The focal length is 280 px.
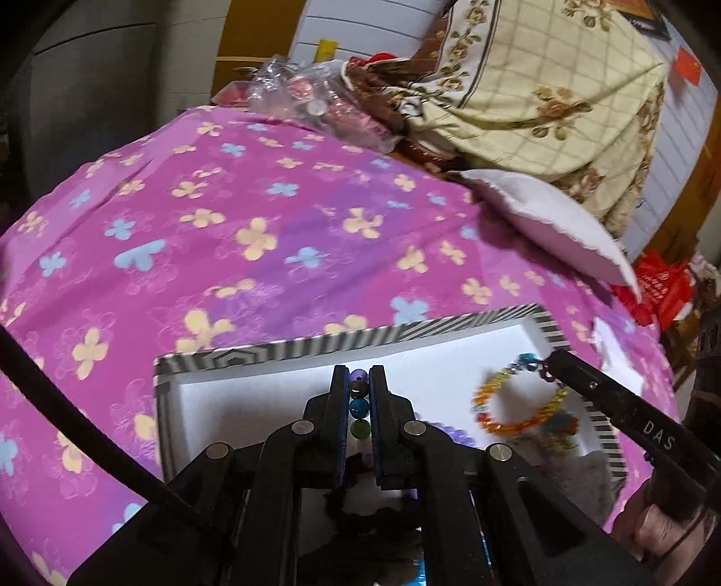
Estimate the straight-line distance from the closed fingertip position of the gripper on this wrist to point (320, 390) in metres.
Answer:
0.048

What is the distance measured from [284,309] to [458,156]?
672 mm

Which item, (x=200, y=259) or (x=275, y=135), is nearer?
(x=200, y=259)

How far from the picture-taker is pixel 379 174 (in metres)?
0.424

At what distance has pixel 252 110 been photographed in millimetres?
477

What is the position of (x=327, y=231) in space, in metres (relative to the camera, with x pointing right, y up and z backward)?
(-0.033, 0.071, -0.269)

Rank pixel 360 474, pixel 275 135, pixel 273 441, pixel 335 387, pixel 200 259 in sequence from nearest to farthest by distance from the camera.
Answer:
pixel 273 441, pixel 335 387, pixel 360 474, pixel 200 259, pixel 275 135

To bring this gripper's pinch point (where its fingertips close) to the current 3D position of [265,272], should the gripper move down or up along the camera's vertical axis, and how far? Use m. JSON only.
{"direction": "up", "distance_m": 0.059}

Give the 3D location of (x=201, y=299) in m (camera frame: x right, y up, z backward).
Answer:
(-0.117, 0.002, -0.180)

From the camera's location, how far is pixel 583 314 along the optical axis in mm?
367

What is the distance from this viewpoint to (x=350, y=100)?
22.21 inches

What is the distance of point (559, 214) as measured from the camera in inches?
13.10

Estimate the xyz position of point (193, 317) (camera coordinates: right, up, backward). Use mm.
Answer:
(-118, -10, -169)

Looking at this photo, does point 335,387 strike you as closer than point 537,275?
Yes

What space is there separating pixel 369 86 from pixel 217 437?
2.688ft

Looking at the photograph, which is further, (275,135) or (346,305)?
(275,135)

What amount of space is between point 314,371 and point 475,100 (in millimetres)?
857

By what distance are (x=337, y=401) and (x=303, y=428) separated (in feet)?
0.062

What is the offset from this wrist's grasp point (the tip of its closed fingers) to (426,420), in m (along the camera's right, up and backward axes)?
(0.046, -0.046, -0.044)

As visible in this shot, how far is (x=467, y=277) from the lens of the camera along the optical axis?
0.306 metres

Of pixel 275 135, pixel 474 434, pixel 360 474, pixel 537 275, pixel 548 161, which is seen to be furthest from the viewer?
pixel 548 161

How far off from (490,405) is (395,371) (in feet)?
0.287

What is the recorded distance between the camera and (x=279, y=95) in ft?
1.554

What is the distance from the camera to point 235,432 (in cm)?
13.3

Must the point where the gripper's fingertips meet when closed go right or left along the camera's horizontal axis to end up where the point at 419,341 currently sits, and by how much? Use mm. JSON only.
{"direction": "right", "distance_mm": 44}

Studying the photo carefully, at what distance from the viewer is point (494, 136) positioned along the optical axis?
0.636m

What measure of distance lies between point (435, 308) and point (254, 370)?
173mm
